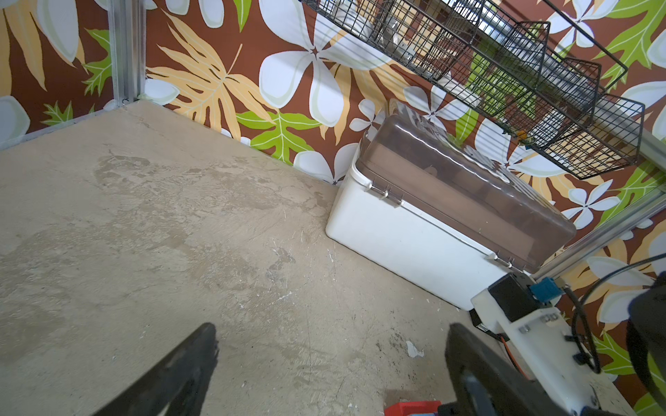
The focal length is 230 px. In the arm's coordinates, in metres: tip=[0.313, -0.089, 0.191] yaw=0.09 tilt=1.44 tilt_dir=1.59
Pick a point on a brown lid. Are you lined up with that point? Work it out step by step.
Brown lid: pixel (447, 179)
Spot straight below the gripper: below the picture
Gap right in the picture ~ 0.178 m
Gap up in the picture ~ 0.237 m
Picture right, in the arm's axes = (cos(yaw), sin(yaw)) = (cos(0.09), sin(0.09)) = (0.996, 0.090)
Picture up, in the arm's axes = (-sin(yaw), cos(yaw)) = (-0.090, 0.996)
Move = gap right * picture right + gap up * picture up = 0.178 * (0.996, 0.090) + 0.237 * (-0.090, 0.996) = (0.156, 0.252) m
New position = tip + move = (0.313, -0.089) + (0.156, 0.252) = (0.469, 0.163) m
Distance to move = sqrt(0.156**2 + 0.252**2) = 0.296 m
Lined up (within 0.02 m)? 0.296 >= 0.02, so no
